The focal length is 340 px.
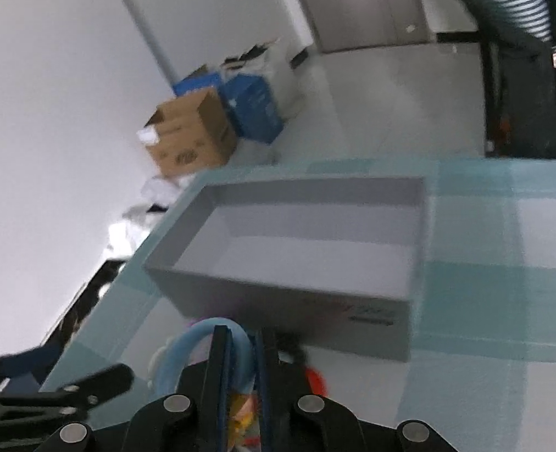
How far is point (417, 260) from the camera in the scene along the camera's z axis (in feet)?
0.533

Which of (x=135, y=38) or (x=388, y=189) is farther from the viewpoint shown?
(x=135, y=38)

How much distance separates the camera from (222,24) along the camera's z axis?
1515mm

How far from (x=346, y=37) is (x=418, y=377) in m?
2.474

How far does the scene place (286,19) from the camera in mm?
2053

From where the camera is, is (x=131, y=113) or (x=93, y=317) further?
(x=131, y=113)

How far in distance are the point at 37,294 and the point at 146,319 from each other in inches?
33.56

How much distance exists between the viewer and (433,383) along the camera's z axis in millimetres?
162

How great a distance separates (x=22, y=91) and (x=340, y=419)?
1.121 meters

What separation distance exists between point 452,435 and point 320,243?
0.177 m

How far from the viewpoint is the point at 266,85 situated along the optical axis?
1344 millimetres

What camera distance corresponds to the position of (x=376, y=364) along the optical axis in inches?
7.26

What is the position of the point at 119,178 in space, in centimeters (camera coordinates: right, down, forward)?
(-54.7, -17.2, 108.4)

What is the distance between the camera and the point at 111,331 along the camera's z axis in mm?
274

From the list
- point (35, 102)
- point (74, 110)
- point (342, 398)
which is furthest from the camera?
point (74, 110)

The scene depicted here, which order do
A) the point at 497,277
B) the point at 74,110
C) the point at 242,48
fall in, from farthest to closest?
the point at 242,48, the point at 74,110, the point at 497,277

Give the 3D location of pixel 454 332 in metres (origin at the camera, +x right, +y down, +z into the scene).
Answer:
(0.109, 0.062, 0.180)

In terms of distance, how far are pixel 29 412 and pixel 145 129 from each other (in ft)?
3.506

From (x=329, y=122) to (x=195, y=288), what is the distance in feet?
4.286

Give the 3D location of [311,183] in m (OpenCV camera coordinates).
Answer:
(0.024, -0.031, 0.245)

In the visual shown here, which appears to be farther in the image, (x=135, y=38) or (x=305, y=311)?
(x=135, y=38)

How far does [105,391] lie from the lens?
6.11 inches

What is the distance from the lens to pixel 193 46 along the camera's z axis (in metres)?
1.363
